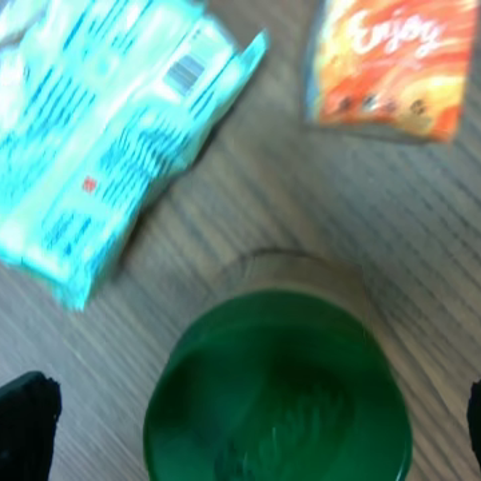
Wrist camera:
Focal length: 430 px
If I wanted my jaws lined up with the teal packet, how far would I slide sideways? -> Best guess: 6.9 cm left.
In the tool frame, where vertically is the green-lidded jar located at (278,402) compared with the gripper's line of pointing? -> Should be 0.6 cm down.
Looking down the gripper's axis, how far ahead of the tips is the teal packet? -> 8.7 cm along the approach axis.
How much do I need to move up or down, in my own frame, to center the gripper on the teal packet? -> You need 4.4 cm up.
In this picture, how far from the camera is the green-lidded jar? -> The depth is 10.1 cm.
